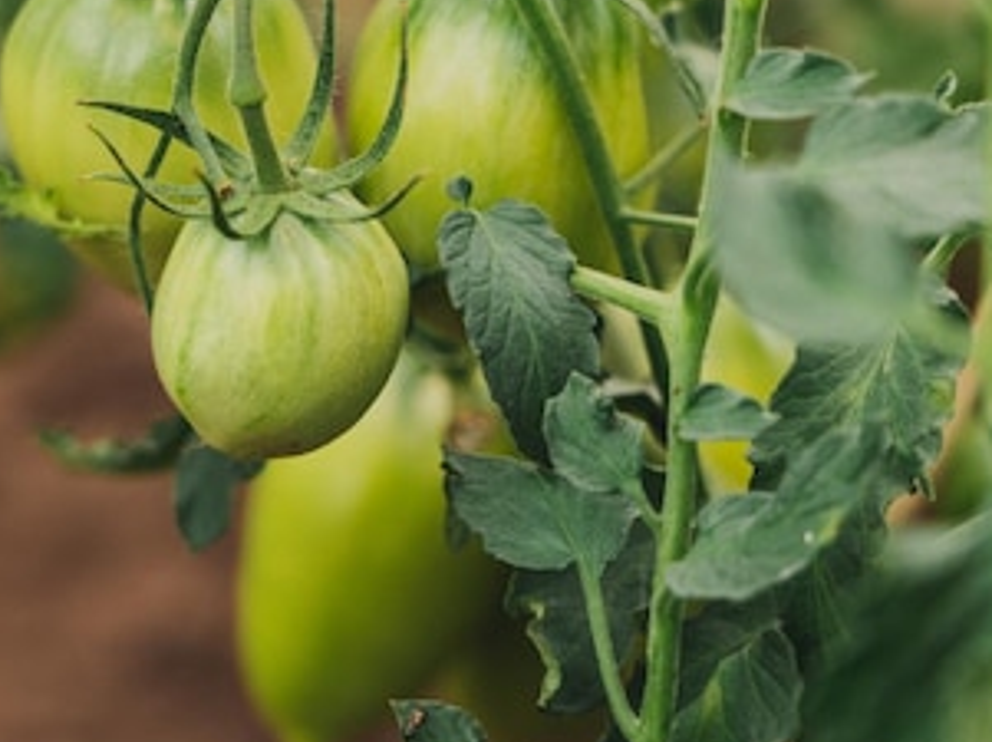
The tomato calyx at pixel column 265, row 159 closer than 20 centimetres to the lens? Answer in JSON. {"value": false}
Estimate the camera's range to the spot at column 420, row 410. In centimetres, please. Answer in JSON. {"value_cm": 81.4}
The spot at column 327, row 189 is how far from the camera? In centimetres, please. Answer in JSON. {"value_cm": 59.1}
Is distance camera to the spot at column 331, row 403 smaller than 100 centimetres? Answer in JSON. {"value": true}
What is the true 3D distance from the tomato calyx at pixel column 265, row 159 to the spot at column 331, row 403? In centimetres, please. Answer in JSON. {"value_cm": 4.0}
